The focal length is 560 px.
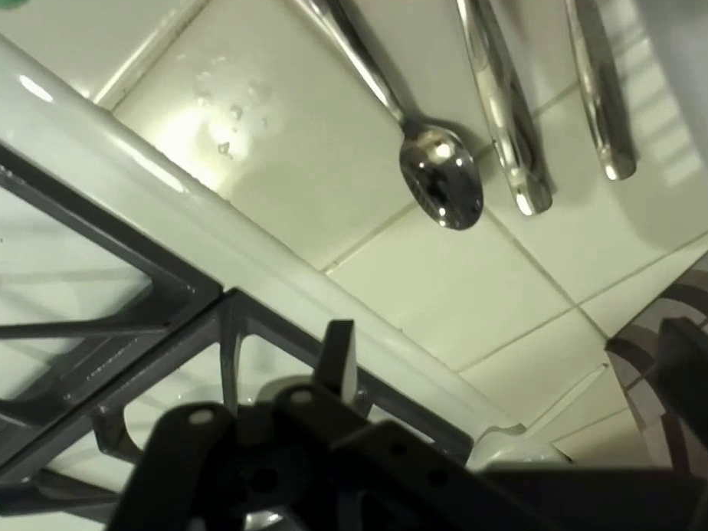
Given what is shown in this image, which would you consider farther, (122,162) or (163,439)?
(122,162)

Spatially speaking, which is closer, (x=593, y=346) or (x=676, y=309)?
(x=676, y=309)

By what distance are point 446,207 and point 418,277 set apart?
66 mm

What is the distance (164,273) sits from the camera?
0.923 ft

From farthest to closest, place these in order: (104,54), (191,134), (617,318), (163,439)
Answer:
(617,318) > (191,134) > (104,54) > (163,439)

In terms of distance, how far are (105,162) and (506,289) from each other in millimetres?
198

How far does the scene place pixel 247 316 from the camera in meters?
0.30

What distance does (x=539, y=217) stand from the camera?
0.853 feet

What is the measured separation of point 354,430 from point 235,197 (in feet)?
0.56

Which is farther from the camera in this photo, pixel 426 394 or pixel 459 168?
pixel 426 394

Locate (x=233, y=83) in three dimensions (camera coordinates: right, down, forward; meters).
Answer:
(-0.045, -0.068, 0.217)

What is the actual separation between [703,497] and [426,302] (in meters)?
0.22

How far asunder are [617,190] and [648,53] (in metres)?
0.06

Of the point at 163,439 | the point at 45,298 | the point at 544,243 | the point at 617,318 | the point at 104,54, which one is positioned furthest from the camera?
the point at 45,298

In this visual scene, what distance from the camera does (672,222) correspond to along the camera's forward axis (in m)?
0.26

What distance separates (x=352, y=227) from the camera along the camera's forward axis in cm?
26.4

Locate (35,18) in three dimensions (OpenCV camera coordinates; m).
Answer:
(-0.107, -0.084, 0.202)

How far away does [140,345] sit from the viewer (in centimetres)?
31.7

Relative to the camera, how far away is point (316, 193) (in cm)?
25.0

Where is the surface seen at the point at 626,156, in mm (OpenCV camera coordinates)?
(118, -47, 234)

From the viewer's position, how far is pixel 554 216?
0.852 feet

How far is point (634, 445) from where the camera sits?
0.40 m

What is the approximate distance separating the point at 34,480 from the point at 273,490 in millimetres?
377
